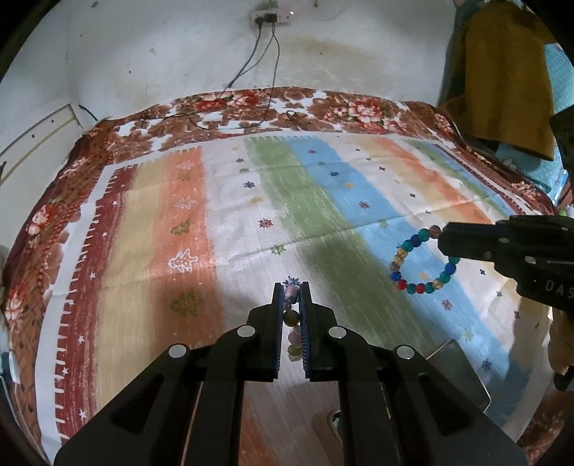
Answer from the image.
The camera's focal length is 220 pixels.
1. Can you estimate how far pixel (405, 143) is from pixel (359, 393) in mm? Format: JSON
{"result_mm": 894}
2. Measure the straight-line distance from pixel (376, 314) to pixel (366, 160). (in mm) Format: JSON
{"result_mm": 436}
3. Say the depth of pixel (366, 160). (in mm) Format: JSON
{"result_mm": 544}
4. In this photo, does pixel (207, 58) lie less than 300 millimeters from the point the shot was taken from? Format: JSON
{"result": false}
5. Estimate how far pixel (207, 58) lies from pixel (101, 261) in the physical scene. (in mm) Format: JSON
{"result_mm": 908}
